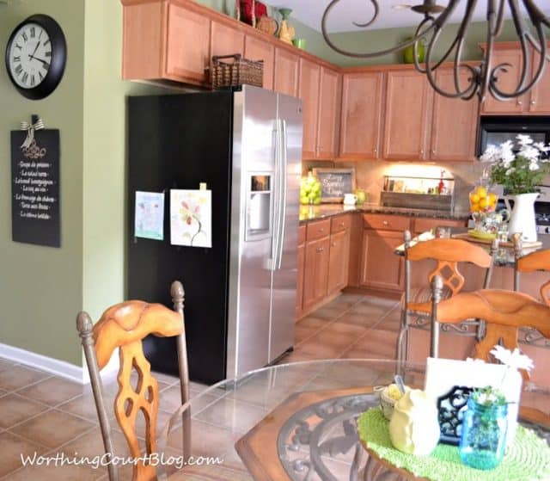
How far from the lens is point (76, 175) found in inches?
134

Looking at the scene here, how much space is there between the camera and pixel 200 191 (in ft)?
11.2

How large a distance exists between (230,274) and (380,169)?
3405 mm

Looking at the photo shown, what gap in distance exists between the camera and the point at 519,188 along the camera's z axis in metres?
3.37

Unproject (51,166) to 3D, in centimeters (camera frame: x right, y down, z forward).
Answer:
(-138, -46, 349)

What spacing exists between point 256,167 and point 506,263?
1.52 m

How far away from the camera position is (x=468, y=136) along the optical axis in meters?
5.56

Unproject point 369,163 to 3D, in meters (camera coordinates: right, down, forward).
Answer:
(1.06, -0.87, 6.38)

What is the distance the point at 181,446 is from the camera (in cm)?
169

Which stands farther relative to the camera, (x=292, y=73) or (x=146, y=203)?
(x=292, y=73)

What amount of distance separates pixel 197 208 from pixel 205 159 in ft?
0.98

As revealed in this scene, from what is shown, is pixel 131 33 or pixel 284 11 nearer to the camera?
pixel 131 33

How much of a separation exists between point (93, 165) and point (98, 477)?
70.6 inches

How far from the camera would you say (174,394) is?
3389 mm

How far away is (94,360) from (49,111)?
250 cm

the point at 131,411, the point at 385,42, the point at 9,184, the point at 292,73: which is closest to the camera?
the point at 131,411

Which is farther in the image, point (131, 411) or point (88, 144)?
point (88, 144)

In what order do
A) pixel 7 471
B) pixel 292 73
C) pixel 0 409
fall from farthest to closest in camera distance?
pixel 292 73 → pixel 0 409 → pixel 7 471

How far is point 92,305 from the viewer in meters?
3.53

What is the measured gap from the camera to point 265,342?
148 inches

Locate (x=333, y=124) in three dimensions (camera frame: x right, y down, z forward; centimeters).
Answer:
(63, -124, 603)

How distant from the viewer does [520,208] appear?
3.46 meters

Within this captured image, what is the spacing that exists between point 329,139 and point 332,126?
0.16 metres
